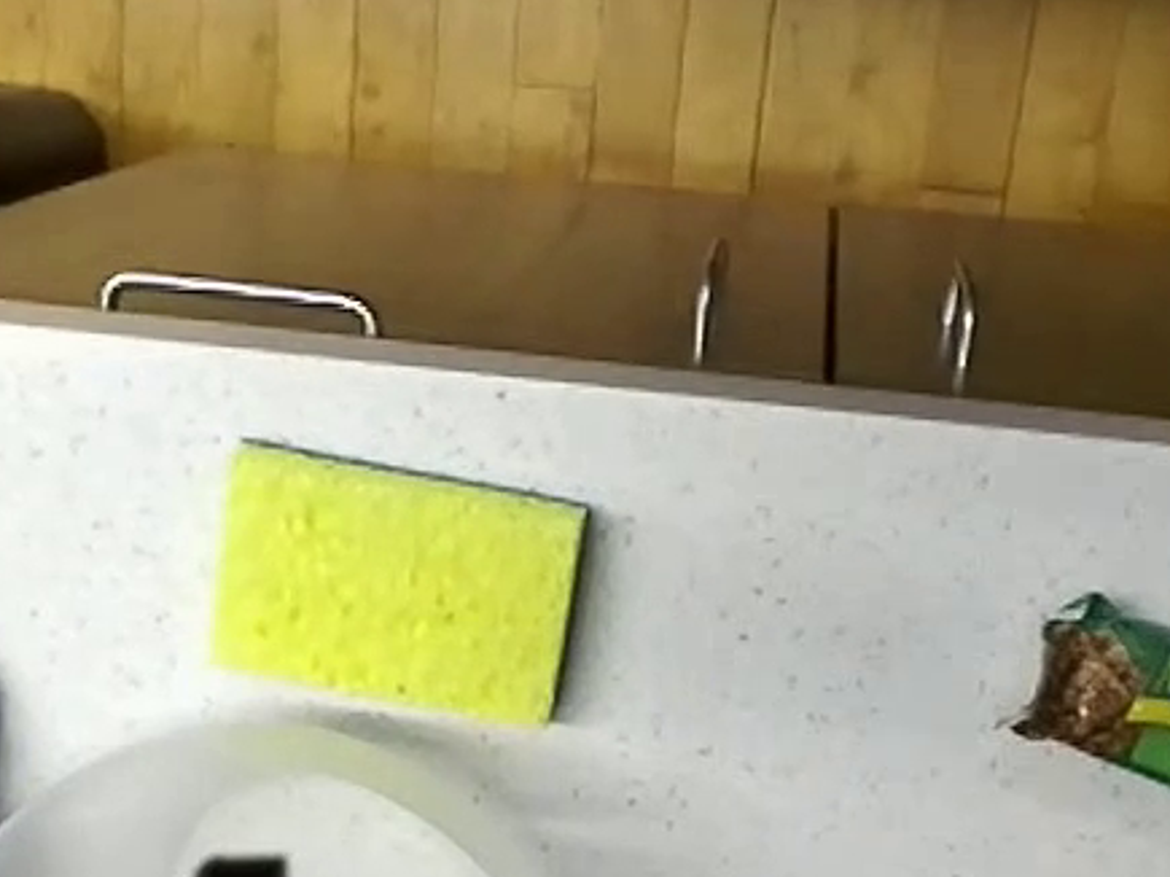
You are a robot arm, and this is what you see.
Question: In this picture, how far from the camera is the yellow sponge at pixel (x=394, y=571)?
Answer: 611 millimeters

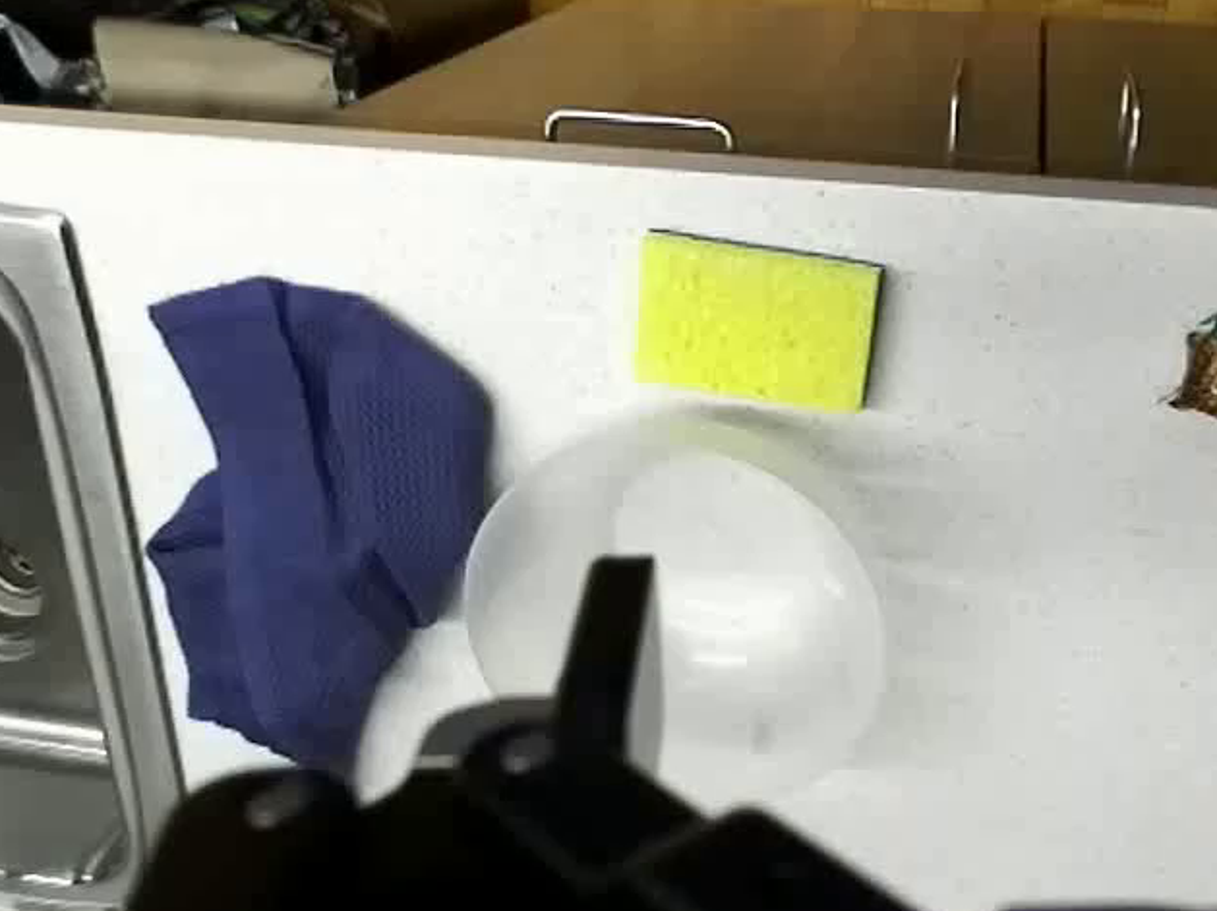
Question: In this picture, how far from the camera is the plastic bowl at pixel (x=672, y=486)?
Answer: 716 millimeters

